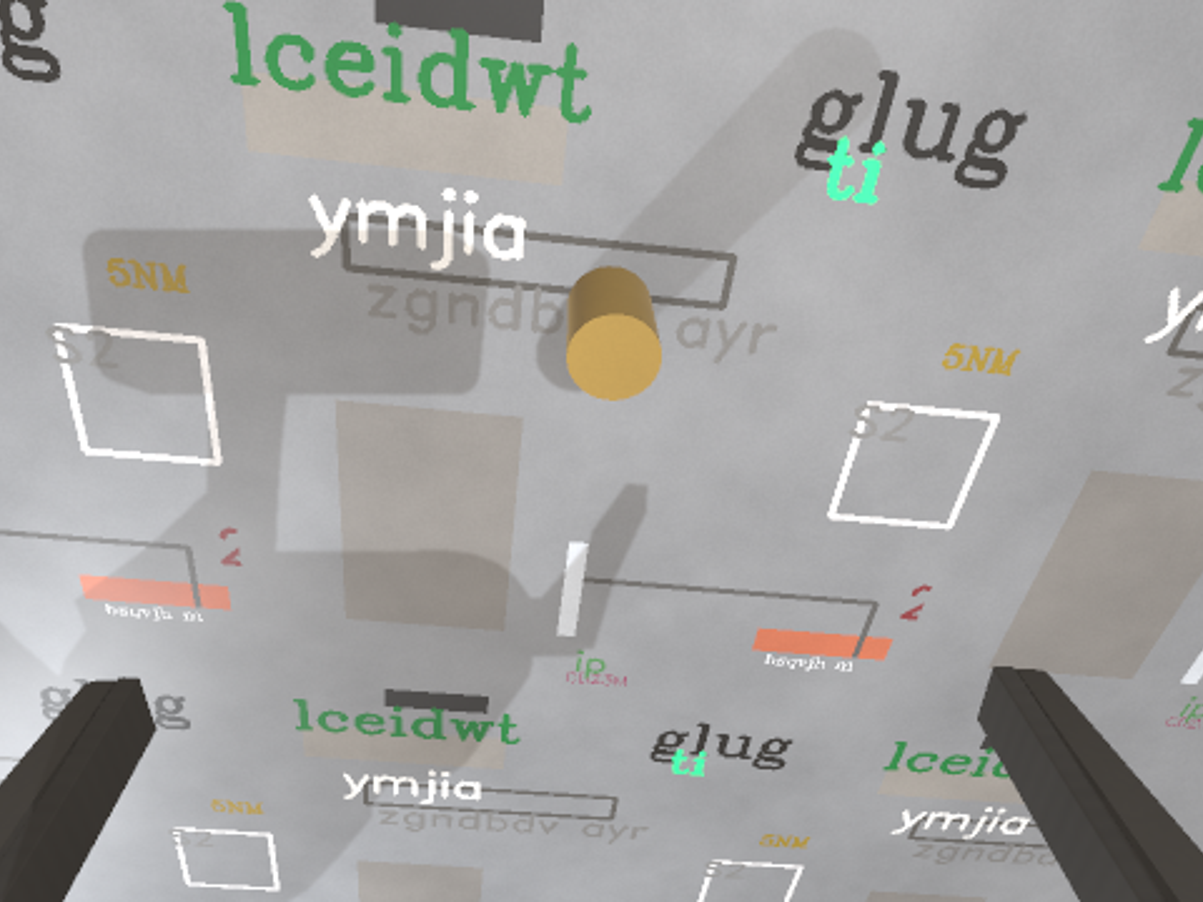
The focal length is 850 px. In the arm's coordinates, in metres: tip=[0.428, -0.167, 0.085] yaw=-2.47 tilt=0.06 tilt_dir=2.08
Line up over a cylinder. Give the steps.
Cylinder: pixel (612, 334)
Going straight down, the gripper lands at: (570, 287)
Error right in the picture ≈ 0.008 m
Error up in the picture ≈ 0.001 m
Picture right, in the arm's axes = (cos(yaw), sin(yaw)) = (cos(-2.47), sin(-2.47)) = (-0.783, -0.622)
Picture up, in the arm's axes = (-sin(yaw), cos(yaw)) = (0.622, -0.783)
Move = error right * picture right + error up * picture up = 0.008 * (-0.783, -0.622) + 0.001 * (0.622, -0.783) = (-0.006, -0.006) m
Target = tip + move = (0.428, -0.167) + (-0.006, -0.006) = (0.422, -0.173) m
Length of the move = sqrt((-0.006)^2 + (-0.006)^2) = 0.008 m
Lined up already (within 0.02 m)? 0.008 < 0.02, so yes
